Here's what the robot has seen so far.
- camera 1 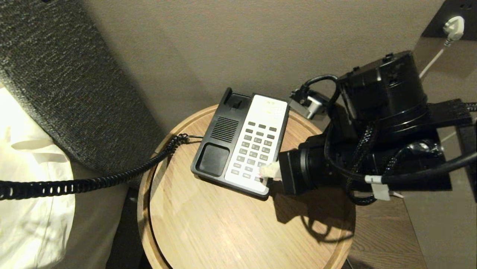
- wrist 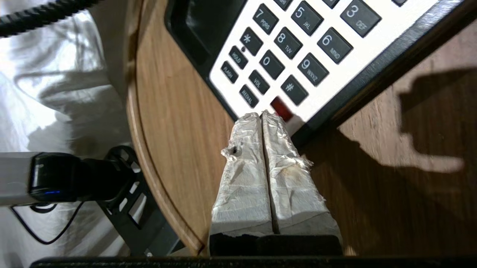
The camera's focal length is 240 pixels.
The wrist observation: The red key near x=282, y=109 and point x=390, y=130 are 6 cm apart.
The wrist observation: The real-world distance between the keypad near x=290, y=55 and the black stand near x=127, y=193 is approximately 52 cm.
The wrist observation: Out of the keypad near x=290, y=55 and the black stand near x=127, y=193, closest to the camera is the keypad.
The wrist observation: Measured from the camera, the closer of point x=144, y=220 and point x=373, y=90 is point x=373, y=90.
